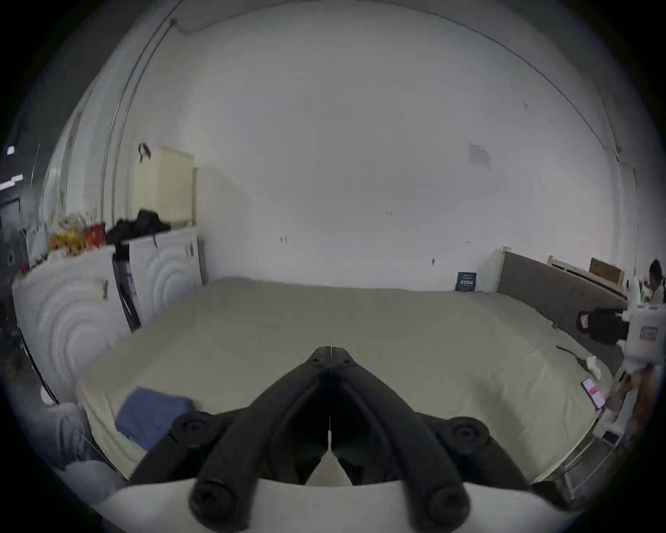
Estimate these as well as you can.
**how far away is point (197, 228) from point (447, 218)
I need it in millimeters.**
1748 mm

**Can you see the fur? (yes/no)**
no

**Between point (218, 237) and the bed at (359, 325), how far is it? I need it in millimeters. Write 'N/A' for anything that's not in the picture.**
1115 mm

